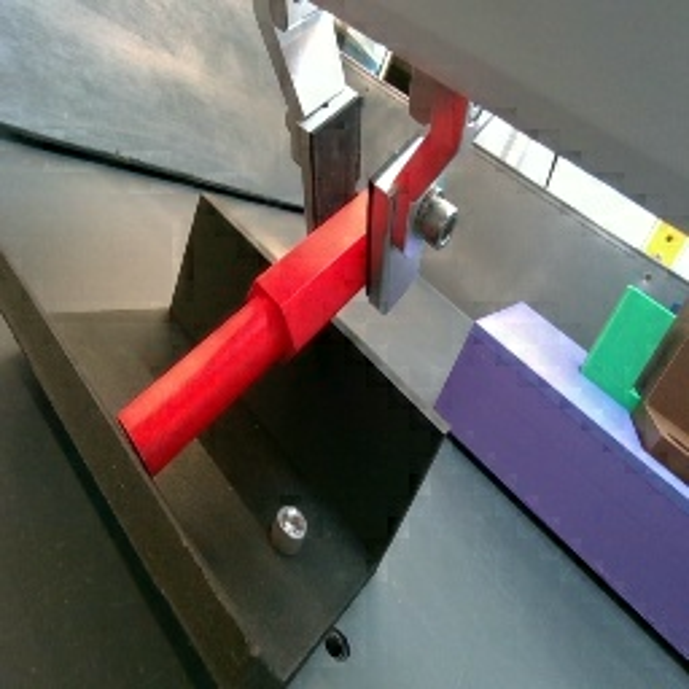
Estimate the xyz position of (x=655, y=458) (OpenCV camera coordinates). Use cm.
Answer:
(16.7, 4.5, 21.8)

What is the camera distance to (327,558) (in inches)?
5.05

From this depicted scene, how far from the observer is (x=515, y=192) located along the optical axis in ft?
1.671

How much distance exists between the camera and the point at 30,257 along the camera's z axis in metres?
0.173

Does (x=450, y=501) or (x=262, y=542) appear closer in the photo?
(x=262, y=542)

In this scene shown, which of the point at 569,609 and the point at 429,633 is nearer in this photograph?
the point at 429,633

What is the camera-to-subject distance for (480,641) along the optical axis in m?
0.146

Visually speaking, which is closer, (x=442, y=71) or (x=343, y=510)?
(x=442, y=71)

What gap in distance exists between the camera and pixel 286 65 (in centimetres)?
12.3

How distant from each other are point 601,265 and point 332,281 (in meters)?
0.459

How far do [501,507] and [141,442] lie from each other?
0.190 m

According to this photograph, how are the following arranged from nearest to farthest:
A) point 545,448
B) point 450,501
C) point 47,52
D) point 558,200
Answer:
point 450,501 < point 545,448 < point 47,52 < point 558,200

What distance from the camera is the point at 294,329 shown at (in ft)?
0.391

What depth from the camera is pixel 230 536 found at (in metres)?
0.116

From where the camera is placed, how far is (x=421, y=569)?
0.515ft

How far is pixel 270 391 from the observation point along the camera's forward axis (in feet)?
0.511

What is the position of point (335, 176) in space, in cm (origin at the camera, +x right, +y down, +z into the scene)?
(-0.1, -4.3, 14.3)

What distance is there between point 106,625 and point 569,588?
199 mm

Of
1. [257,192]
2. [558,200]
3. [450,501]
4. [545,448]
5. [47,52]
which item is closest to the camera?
[450,501]

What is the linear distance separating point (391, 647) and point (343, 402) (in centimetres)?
5.8

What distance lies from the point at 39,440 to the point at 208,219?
3.29 inches

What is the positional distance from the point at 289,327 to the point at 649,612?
0.214m

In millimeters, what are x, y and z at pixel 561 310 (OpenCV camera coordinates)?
(262, -29, 487)
